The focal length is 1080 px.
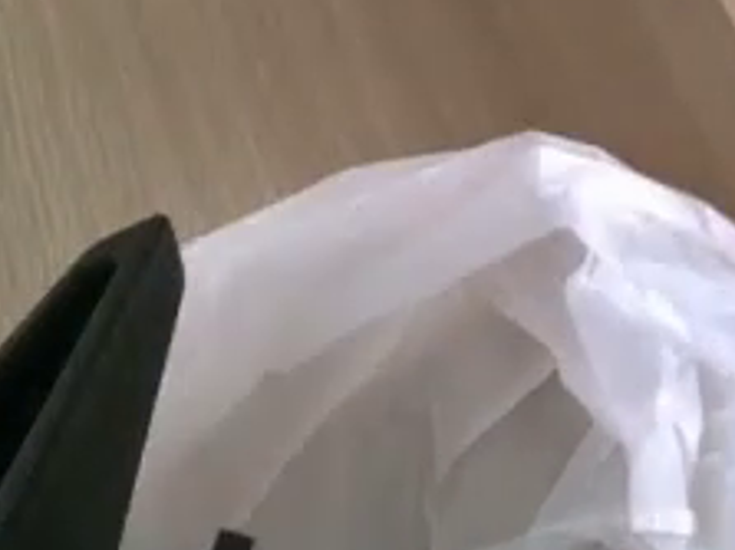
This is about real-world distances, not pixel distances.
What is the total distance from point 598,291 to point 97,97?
8.80 inches

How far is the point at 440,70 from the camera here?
1.680 feet

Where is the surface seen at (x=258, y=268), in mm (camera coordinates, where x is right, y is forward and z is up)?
(-33, 348, 2)

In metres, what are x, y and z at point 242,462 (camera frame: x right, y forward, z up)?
(-0.043, 0.387, -0.066)

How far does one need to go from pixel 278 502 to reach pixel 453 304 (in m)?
0.100

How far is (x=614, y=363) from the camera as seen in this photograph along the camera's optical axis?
0.392 metres

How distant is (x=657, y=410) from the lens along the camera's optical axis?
0.376m

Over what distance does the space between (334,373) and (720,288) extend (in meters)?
0.144

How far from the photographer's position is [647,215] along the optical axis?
36.3 cm

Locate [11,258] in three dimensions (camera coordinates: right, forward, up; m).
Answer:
(-0.130, 0.422, 0.006)

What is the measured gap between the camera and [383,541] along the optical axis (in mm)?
399

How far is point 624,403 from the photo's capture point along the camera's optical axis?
0.392 metres

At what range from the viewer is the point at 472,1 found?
539 mm

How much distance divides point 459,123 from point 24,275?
200 mm

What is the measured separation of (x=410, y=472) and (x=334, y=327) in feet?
0.224

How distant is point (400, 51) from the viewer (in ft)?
1.681

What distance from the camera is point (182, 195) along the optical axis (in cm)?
45.0
